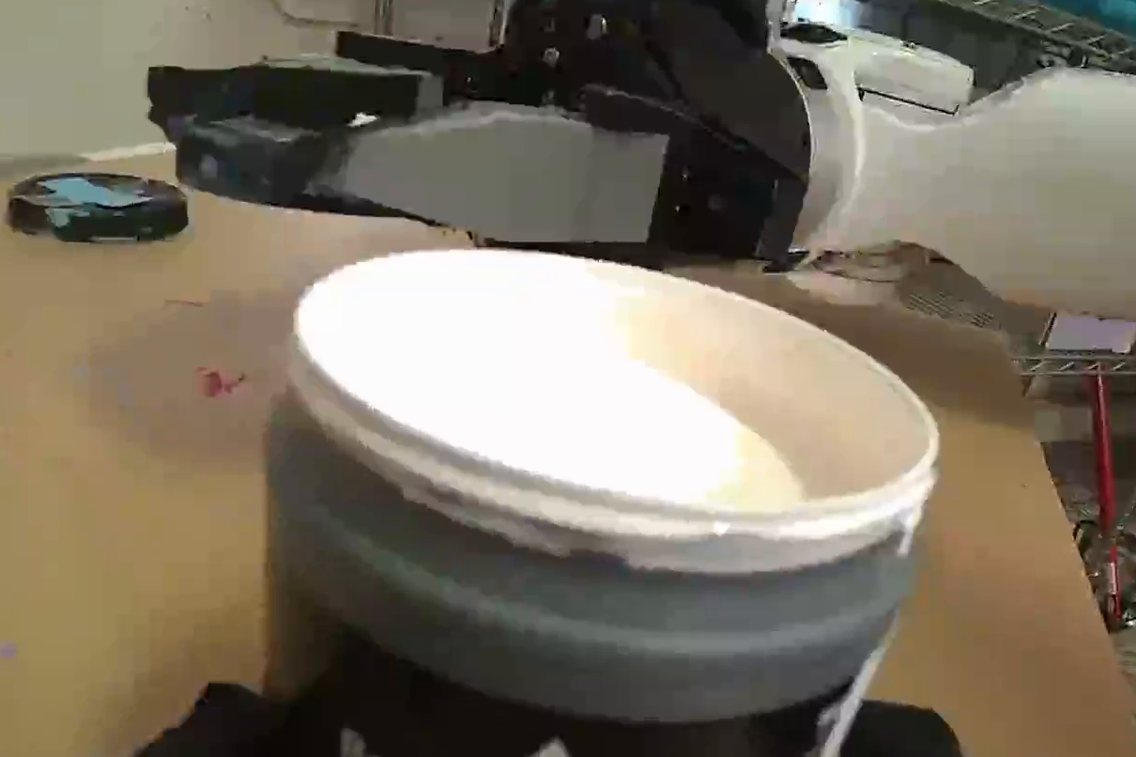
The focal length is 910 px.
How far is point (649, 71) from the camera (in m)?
0.223
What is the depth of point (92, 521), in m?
0.184
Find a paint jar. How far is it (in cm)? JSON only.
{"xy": [598, 514], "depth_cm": 7.4}
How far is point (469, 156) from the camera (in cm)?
17.5
